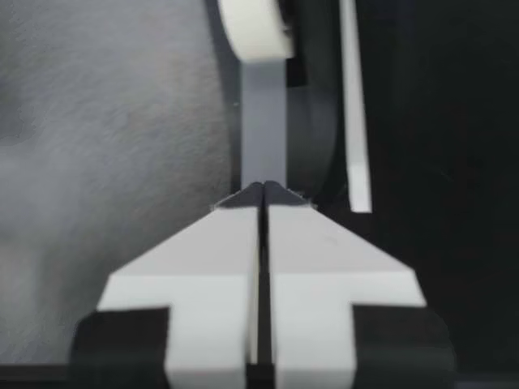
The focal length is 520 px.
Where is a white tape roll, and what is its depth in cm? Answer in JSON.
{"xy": [255, 27], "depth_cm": 20.4}
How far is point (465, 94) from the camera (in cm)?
23.5
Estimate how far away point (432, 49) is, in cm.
23.5
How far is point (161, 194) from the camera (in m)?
0.293
